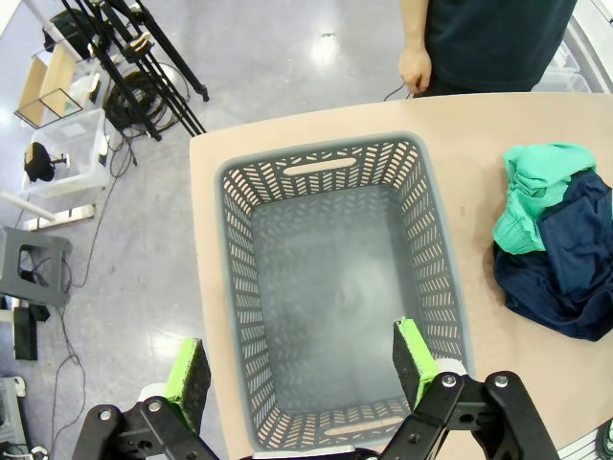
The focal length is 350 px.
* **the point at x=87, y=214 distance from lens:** 1.42m.
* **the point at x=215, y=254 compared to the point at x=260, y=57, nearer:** The point at x=215, y=254.
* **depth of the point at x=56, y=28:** 1.26m.
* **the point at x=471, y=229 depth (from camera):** 0.44m.
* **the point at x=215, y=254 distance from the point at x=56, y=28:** 1.83m.
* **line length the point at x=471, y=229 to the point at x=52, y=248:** 1.65m.
